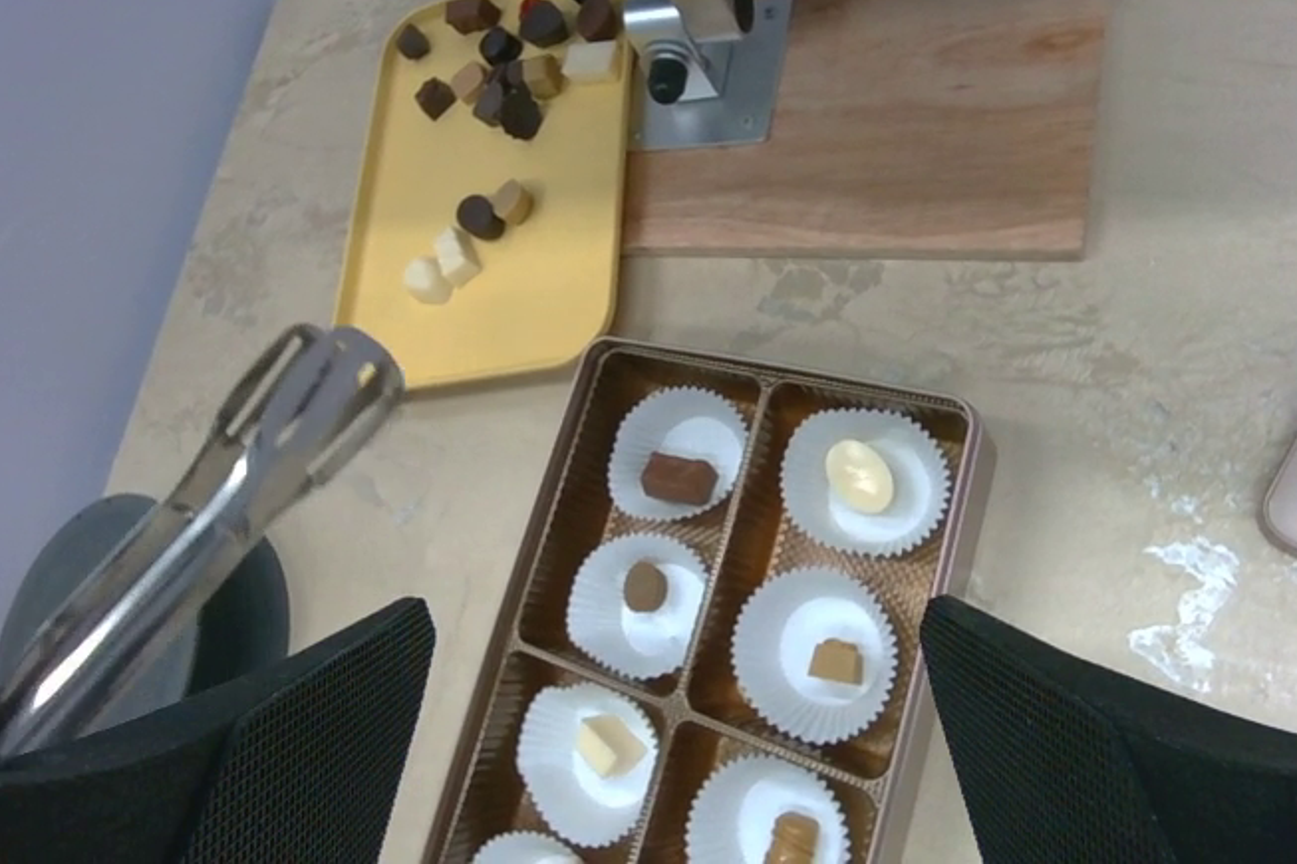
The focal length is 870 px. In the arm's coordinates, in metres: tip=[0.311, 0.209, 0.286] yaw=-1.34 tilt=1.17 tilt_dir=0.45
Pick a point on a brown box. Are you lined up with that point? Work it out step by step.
Brown box: at (741, 537)
Spot straight below the gripper: (962, 685)
Offset right in the image ≈ -0.086 m
Offset up in the image ≈ 0.067 m
Image right, in the arm's axes = (cos(yaw), sin(yaw)) = (cos(-1.34), sin(-1.34)) = (0.229, -0.973)
Image up, in the arm's axes = (-sin(yaw), cos(yaw)) = (0.973, 0.229)
Move = offset right × image right + offset up × image up = -0.086 × (0.229, -0.973) + 0.067 × (0.973, 0.229) = (0.045, 0.099) m
Goal = tip + move = (0.311, 0.209) + (0.045, 0.099) = (0.356, 0.308) m
Length of the move = √(0.045² + 0.099²) = 0.109 m
Lined up (within 0.02 m)? 0.109 ≥ 0.02, so no
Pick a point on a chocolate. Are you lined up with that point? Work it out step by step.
Chocolate: at (678, 481)
Spot straight below the gripper: (962, 685)
Offset right in the image ≈ -0.125 m
Offset up in the image ≈ 0.102 m
Image right, in the arm's axes = (cos(yaw), sin(yaw)) = (cos(-1.34), sin(-1.34)) = (0.229, -0.973)
Image up, in the arm's axes = (-sin(yaw), cos(yaw)) = (0.973, 0.229)
Move = offset right × image right + offset up × image up = -0.125 × (0.229, -0.973) + 0.102 × (0.973, 0.229) = (0.071, 0.145) m
Goal = tip + move = (0.311, 0.209) + (0.071, 0.145) = (0.382, 0.354) m
Length of the move = √(0.071² + 0.145²) = 0.161 m
Lined up (within 0.02 m)? 0.161 ≥ 0.02, so no
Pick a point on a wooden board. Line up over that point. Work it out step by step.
Wooden board: at (924, 157)
Spot straight below the gripper: (962, 685)
Offset right in the image ≈ 0.016 m, ignoring height (the point only appears left of the landing spot because of the viewpoint)
Offset up in the image ≈ 0.257 m
Image right, in the arm's axes = (cos(yaw), sin(yaw)) = (cos(-1.34), sin(-1.34)) = (0.229, -0.973)
Image up, in the arm's axes = (-sin(yaw), cos(yaw)) = (0.973, 0.229)
Move = offset right × image right + offset up × image up = 0.016 × (0.229, -0.973) + 0.257 × (0.973, 0.229) = (0.254, 0.043) m
Goal = tip + move = (0.311, 0.209) + (0.254, 0.043) = (0.565, 0.252) m
Length of the move = √(0.254² + 0.043²) = 0.258 m
Already lined up (within 0.02 m)? 0.258 ≥ 0.02, so no
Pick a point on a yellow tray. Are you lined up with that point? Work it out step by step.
Yellow tray: at (519, 322)
Spot straight below the gripper: (962, 685)
Offset right in the image ≈ -0.232 m
Offset up in the image ≈ 0.217 m
Image right, in the arm's axes = (cos(yaw), sin(yaw)) = (cos(-1.34), sin(-1.34)) = (0.229, -0.973)
Image up, in the arm's axes = (-sin(yaw), cos(yaw)) = (0.973, 0.229)
Move = offset right × image right + offset up × image up = -0.232 × (0.229, -0.973) + 0.217 × (0.973, 0.229) = (0.158, 0.275) m
Goal = tip + move = (0.311, 0.209) + (0.158, 0.275) = (0.469, 0.484) m
Length of the move = √(0.158² + 0.275²) = 0.317 m
Lined up (within 0.02 m)? 0.317 ≥ 0.02, so no
